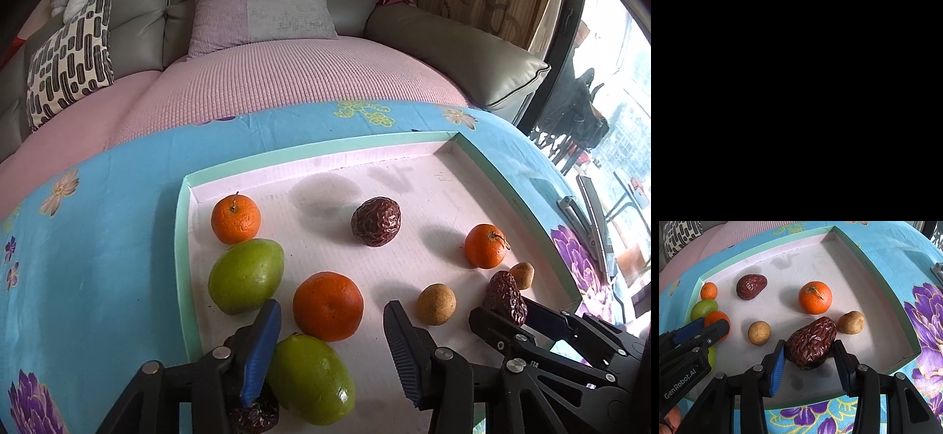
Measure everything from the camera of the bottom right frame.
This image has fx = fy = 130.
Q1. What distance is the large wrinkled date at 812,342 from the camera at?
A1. 104 mm

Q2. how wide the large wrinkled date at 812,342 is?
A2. 33 mm

